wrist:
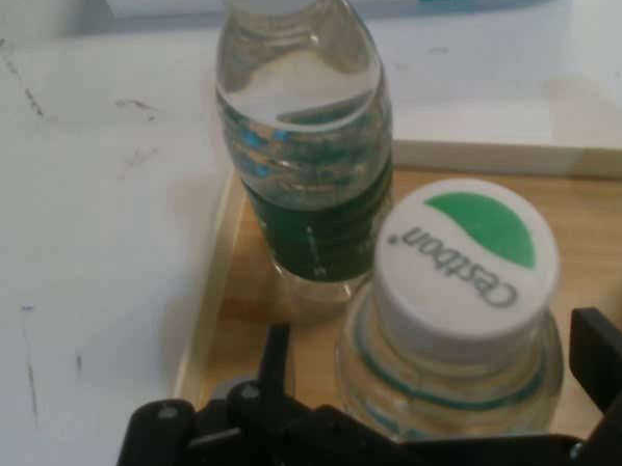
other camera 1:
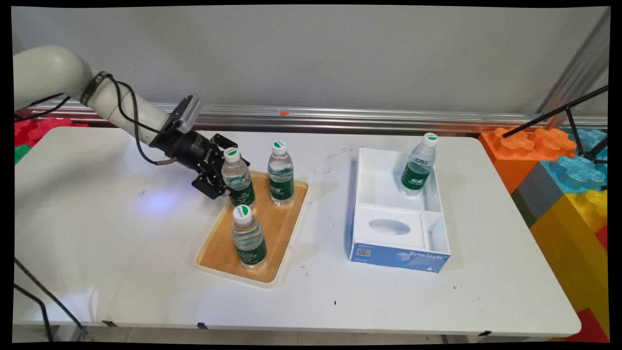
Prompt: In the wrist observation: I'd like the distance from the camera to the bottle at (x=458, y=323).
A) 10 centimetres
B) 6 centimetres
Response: A

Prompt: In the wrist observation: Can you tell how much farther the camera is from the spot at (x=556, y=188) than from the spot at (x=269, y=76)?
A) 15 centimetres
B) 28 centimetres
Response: A

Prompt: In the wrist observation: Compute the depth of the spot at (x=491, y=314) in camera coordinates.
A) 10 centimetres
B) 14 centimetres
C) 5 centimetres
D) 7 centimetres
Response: A

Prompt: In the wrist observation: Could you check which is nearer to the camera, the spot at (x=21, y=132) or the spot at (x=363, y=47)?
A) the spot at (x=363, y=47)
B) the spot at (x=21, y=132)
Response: A

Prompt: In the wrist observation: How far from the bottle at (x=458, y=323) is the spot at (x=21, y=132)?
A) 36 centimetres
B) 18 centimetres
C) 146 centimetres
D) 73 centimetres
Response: A

